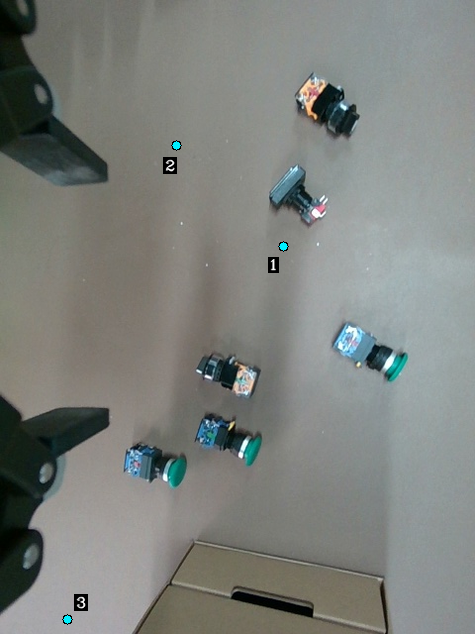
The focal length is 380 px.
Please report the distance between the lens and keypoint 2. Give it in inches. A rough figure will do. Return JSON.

{"result_in": 20}

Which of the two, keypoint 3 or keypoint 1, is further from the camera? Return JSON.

{"result": "keypoint 3"}

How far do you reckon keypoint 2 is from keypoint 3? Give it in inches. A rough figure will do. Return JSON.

{"result_in": 28}

